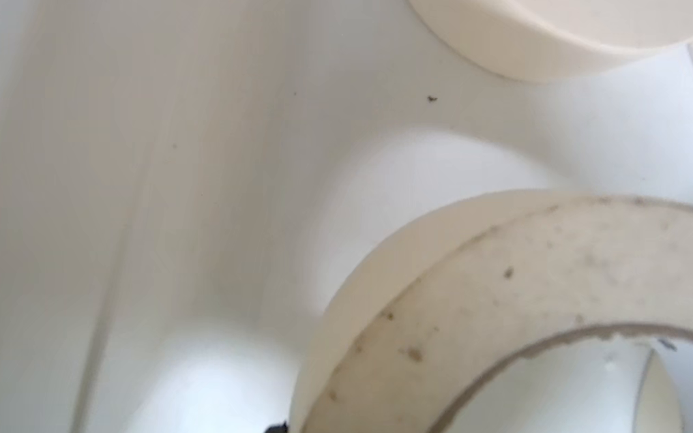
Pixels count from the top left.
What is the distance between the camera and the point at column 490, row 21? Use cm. 12 centimeters.
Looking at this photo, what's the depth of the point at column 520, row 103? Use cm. It's about 15 centimeters away.
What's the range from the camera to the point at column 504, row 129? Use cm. The camera is 15 centimeters from the point at column 504, row 129.
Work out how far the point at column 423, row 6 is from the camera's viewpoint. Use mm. Close to 134 millimeters.
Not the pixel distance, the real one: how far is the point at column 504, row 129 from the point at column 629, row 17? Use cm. About 4 centimeters.
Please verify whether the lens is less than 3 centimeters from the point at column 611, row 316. nope
